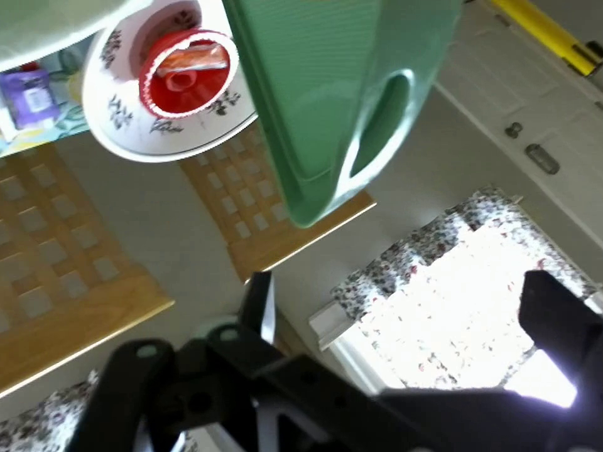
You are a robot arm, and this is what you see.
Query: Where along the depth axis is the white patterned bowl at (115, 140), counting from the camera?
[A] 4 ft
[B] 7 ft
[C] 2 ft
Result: C
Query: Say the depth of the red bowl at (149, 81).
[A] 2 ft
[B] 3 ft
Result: A
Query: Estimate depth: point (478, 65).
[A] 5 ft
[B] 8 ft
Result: B
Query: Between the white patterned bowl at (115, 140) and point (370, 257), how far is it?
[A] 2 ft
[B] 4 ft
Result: B
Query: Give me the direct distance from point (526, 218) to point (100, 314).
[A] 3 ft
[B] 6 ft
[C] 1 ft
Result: B
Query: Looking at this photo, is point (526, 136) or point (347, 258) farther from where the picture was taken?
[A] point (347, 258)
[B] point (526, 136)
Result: B
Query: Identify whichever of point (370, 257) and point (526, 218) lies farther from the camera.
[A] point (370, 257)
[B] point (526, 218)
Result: B
